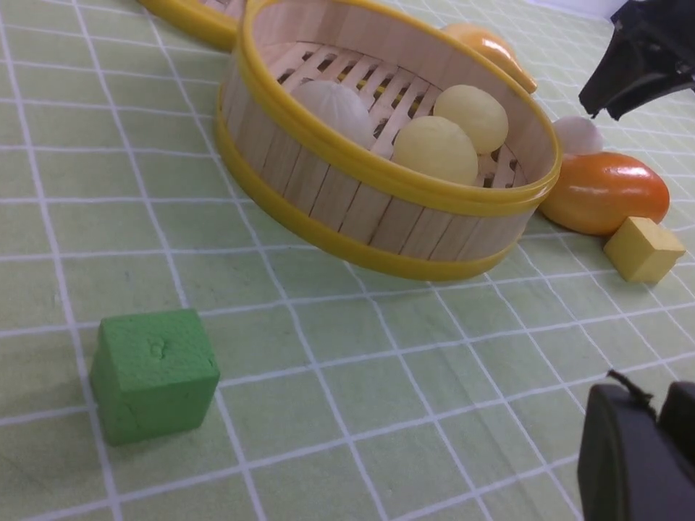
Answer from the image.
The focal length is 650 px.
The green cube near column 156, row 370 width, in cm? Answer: Roughly 4.7 centimeters.
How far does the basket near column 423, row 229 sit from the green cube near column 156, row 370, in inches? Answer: Roughly 6.6 inches.
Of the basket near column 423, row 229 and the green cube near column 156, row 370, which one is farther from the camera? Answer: The basket.
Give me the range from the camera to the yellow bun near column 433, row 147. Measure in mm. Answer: Roughly 378 millimeters.
